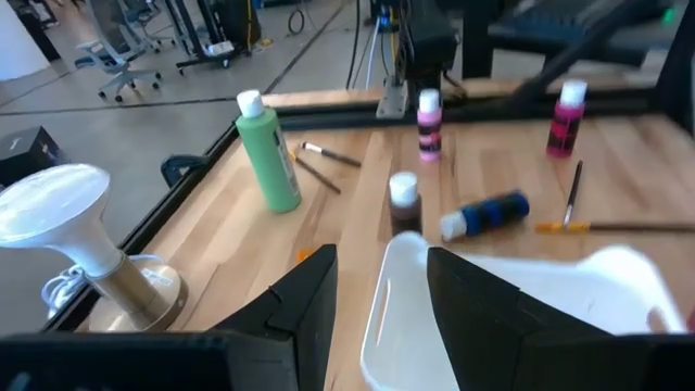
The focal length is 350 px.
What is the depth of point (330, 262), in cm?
9.3
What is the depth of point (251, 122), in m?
0.411
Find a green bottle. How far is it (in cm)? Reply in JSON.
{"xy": [256, 123], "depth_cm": 41.0}
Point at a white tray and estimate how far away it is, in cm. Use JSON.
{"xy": [606, 288], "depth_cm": 27.9}
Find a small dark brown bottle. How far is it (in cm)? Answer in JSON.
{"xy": [406, 201], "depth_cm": 34.3}
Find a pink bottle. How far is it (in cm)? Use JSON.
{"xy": [570, 103], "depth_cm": 44.2}
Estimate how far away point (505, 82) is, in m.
0.675
